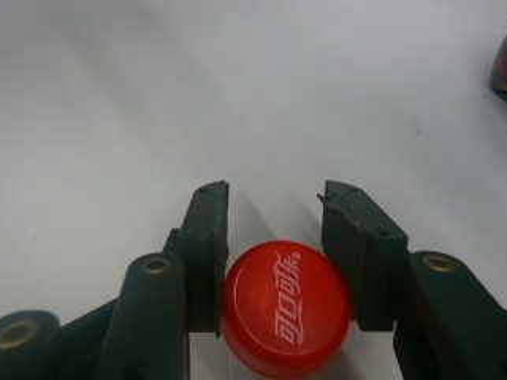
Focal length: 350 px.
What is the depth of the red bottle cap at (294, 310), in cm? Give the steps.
True size ≈ 2.5 cm
Edge pixels: (224, 310), (350, 310)
Size in the image = 350 - 224 = 126 px
Distance from the camera = focal length · true size / size in the image = 350 · 2.5 / 126 = 6.9 cm
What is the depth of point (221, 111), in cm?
13.4
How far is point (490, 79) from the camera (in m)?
0.127
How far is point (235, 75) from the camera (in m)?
0.141
